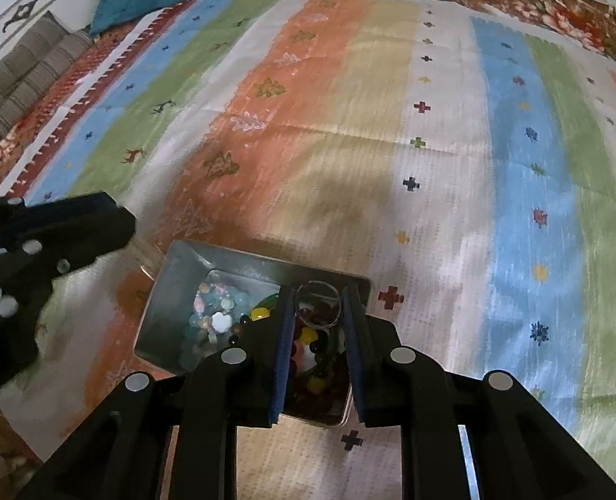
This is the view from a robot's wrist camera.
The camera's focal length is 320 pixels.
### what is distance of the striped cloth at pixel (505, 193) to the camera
26.8 centimeters.

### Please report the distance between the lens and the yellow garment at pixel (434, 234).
I don't see any yellow garment in this image.

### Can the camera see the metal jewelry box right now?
Yes.

